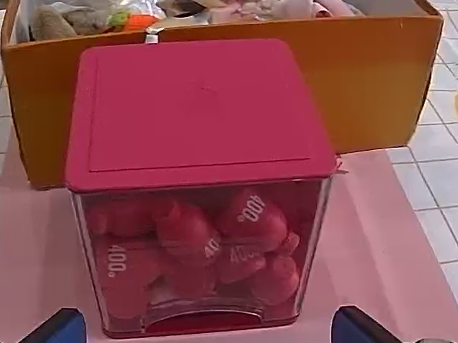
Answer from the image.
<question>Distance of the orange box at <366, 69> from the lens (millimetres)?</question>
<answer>About 374 mm.</answer>
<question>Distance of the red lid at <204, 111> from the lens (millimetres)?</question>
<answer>About 271 mm.</answer>
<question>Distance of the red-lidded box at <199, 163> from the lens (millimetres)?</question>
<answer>About 245 mm.</answer>
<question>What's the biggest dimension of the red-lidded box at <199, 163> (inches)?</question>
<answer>About 6.4 in.</answer>
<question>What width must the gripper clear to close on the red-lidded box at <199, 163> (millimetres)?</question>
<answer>About 109 mm.</answer>
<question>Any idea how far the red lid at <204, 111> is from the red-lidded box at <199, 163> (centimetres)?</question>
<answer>About 3.7 cm.</answer>
